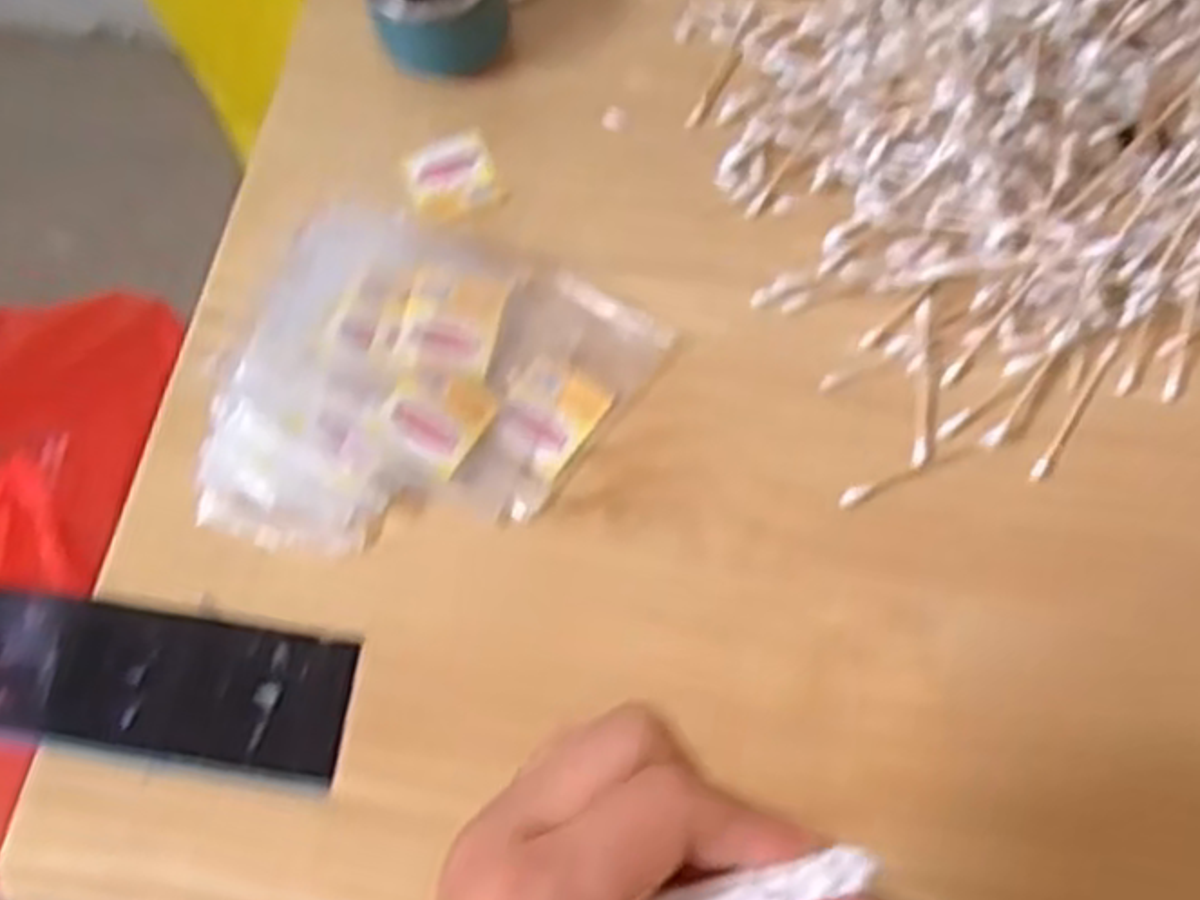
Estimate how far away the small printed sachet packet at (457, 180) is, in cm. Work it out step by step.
Edge pixels: (407, 194), (494, 162)
Physical span ≈ 4.2 cm
Apparent span = √((494 − 407)² + (194 − 162)²) = 93 px
Focal length ≈ 1280 px
Distance from the camera = focal length × physical span / apparent span = 1280 × 4.2 / 93 = 57.8 cm
